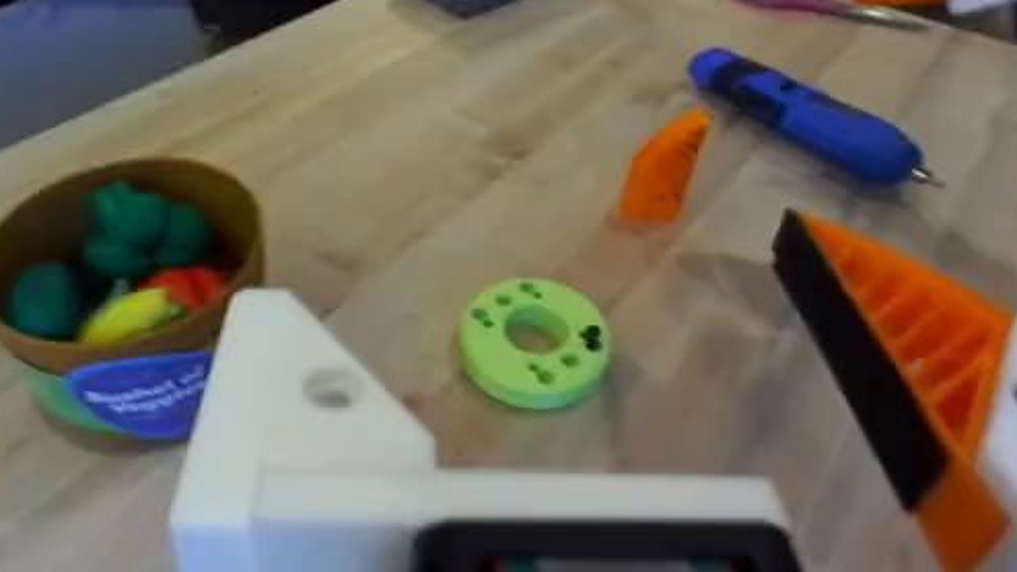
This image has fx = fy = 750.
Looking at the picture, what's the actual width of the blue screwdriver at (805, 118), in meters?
~0.046 m
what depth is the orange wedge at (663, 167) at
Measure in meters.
~0.517 m
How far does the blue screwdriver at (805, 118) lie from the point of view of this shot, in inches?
~23.9 in
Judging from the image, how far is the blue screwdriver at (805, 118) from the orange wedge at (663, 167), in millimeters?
~175 mm
